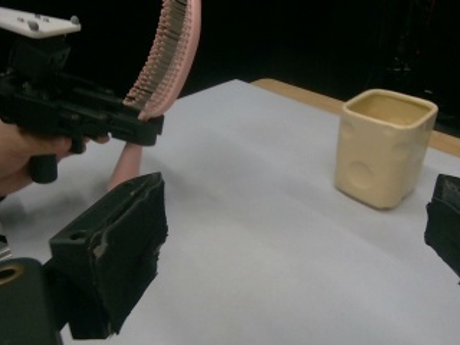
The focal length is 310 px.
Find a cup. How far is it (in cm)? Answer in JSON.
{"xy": [394, 164], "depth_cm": 31.4}
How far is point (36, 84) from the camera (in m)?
0.271
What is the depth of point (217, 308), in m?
0.268
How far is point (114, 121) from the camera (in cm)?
27.9
